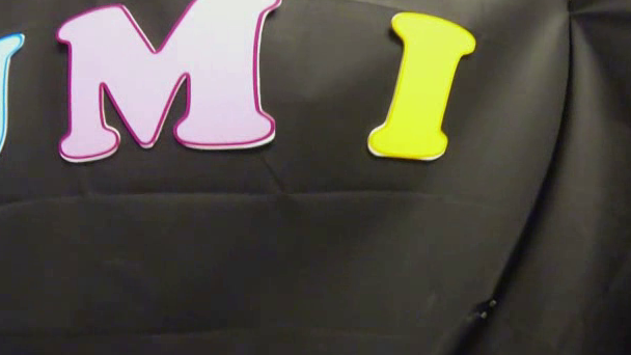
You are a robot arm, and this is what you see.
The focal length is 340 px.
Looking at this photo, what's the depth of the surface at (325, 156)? I'd say 554 millimetres.
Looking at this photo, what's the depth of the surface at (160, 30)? I'd say 440 millimetres.
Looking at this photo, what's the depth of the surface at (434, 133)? I'd say 579 millimetres.
